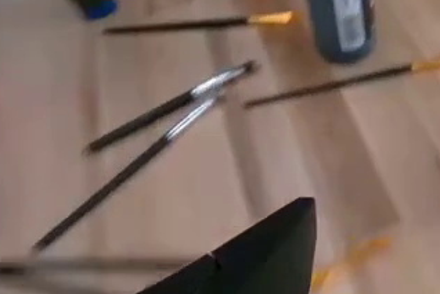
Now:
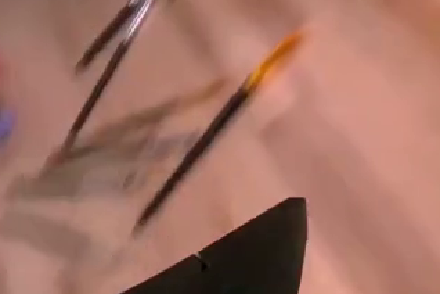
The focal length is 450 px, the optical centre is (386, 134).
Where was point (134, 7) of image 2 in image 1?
[194, 99]
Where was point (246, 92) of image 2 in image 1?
hidden
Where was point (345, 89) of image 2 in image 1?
out of view
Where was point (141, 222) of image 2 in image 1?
out of view
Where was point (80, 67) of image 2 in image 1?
[93, 146]
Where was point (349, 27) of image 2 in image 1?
out of view
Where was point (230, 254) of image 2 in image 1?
on the gripper
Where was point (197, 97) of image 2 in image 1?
hidden
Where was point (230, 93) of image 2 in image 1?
hidden
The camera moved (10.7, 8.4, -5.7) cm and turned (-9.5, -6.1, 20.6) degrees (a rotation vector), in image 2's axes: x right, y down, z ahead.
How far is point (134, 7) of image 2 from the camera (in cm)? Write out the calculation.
Same point in image 1: (194, 99)
Lens distortion: small
With the camera's turn undone = (194, 99) rotated by (9.5, 6.1, -20.6) degrees = (232, 87)
Parallax in x = 232 - 134 = 98 px
Pixels from centre = 232 - 386 = -154 px
Depth = (focal length · move right - pixels from centre · move ahead) / parallax = (450 · 10.7 - (-154) · (-5.7)) / 98 = (4815 - 877.8) / 98 = 3937.2 / 98 = 40.2 cm
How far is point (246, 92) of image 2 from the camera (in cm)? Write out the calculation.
Same point in image 1: hidden, so can't triangulate
Depth ≈ 33.3 cm
